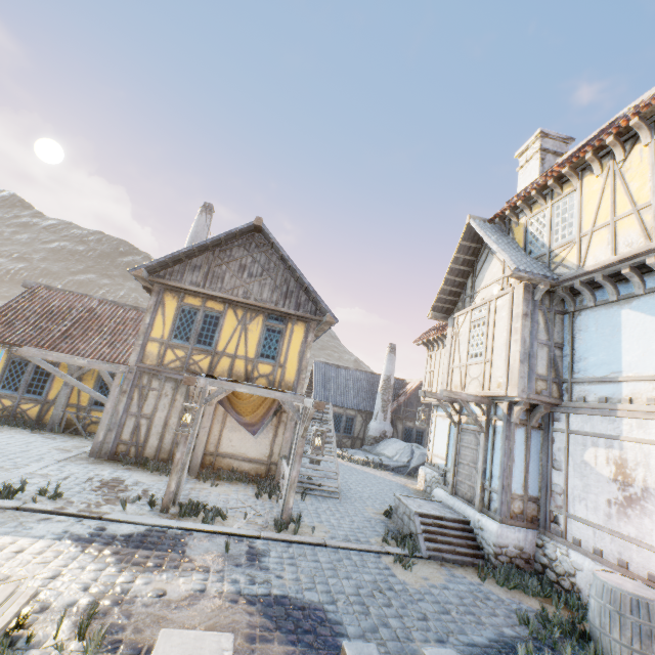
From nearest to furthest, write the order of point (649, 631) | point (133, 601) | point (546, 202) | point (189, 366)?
point (133, 601)
point (649, 631)
point (546, 202)
point (189, 366)

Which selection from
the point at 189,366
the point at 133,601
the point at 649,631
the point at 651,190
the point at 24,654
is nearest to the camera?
the point at 24,654

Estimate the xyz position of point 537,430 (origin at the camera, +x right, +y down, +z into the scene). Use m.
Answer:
(5.42, 2.65, 8.44)

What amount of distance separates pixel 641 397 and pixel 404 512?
6.03 m

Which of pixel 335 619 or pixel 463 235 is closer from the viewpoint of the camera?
pixel 335 619

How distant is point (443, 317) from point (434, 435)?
240 inches

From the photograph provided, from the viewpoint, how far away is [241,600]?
476 cm

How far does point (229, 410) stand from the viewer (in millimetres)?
11219

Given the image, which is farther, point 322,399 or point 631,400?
point 322,399

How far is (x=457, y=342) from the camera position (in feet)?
37.3

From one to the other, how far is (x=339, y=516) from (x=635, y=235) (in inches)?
381

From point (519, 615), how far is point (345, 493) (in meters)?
6.81

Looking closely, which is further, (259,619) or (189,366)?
(189,366)

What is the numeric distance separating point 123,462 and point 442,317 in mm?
11991

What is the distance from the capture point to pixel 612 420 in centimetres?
684

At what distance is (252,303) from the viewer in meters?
11.8

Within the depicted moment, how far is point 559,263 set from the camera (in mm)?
8328

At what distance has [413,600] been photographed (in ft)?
18.6

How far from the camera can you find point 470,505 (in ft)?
29.7

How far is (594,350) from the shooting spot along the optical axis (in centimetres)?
756

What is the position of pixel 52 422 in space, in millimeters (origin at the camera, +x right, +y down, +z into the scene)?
(-10475, 3609, 12484)

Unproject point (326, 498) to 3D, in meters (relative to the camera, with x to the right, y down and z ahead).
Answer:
(-0.02, 5.60, 10.70)

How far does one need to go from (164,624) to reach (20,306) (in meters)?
15.7
